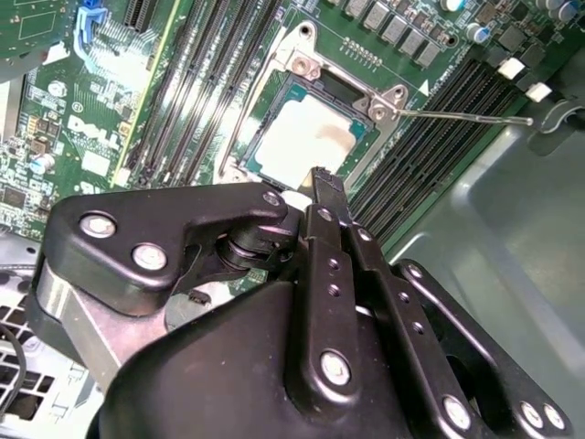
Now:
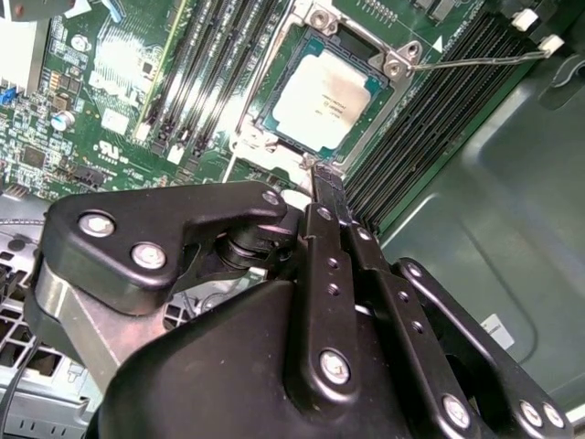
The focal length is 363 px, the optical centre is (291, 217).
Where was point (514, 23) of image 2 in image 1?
[500, 71]
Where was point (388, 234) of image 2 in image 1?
hidden
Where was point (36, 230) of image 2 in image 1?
[20, 264]
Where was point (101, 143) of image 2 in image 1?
[83, 183]
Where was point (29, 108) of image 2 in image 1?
[8, 151]
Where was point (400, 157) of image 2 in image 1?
[388, 197]
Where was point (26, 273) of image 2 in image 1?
[10, 308]
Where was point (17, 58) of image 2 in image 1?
out of view
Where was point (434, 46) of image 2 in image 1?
[420, 89]
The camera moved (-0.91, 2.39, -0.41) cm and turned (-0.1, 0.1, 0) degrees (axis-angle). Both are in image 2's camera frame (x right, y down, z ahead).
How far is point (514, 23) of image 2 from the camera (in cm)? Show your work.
Match in image 1: (500, 71)
Lens distortion: small
With the camera's turn undone = (500, 71) rotated by (0.1, -0.1, 0) degrees = (499, 70)
Disparity in y = 70 - 23 = 47 px
Pixels from centre = 70 - 217 = -147 px
Depth = (focal length × move down - pixels from centre × move ahead) / disparity = (363 × 2.39 - (-147) × (-0.41)) / 47 = (867.57 - 60.27) / 47 = 807.3 / 47 = 17.2 cm
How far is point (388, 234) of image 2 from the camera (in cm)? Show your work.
Match in image 1: hidden, so can't triangulate
Estimated depth ≈ 25.0 cm
